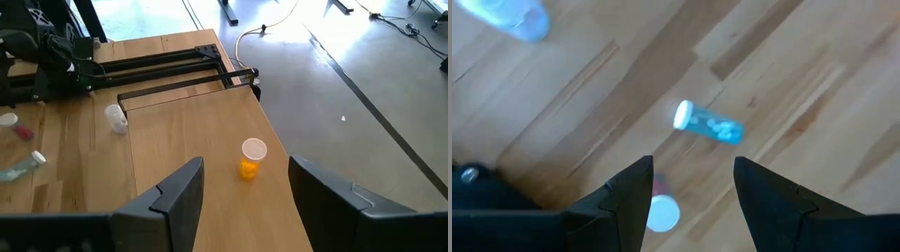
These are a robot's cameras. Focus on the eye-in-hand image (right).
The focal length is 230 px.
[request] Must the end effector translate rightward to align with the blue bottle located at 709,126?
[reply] Yes.
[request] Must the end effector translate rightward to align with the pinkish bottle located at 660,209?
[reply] No.
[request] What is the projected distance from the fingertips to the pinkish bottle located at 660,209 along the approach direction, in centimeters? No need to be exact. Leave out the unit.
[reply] 5
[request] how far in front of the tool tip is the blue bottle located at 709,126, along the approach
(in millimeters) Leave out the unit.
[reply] 113
